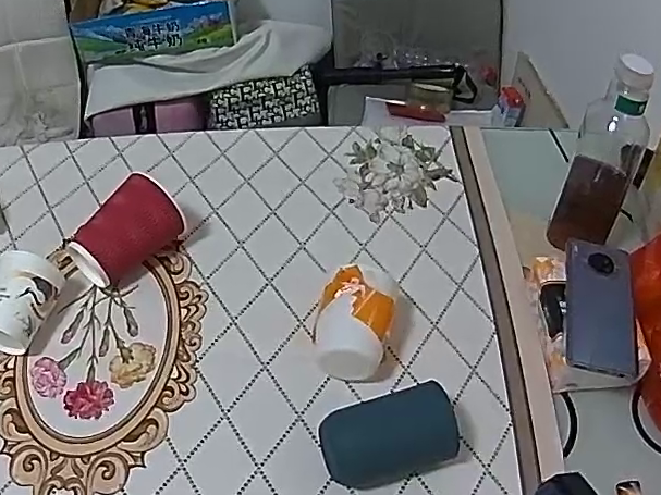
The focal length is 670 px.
Q1. Would the centre of the photo get closer to the phone if the phone were nudged slightly leftward?
A1. Yes.

Q2. If this photo were rotated 90 degrees counterclockwise, would the printed cup at (16, 304) end up nearer the bottom or top?
A2. Bottom.

Q3. Seen from behind a backlit sign showing this photo, does the orange cup at (352, 320) appear to the right or left of the red cup at (129, 219)?
A3. Left.

Q4. For a vector drawn from the printed cup at (16, 304) to the phone in image coordinates, does its horizontal component point right or left?
A4. Right.

Q5. Numbering the items starting from the image's right edge, which gets number 1, the bottle at (602, 173) or the teal cup at (390, 431)?
A5. The bottle.

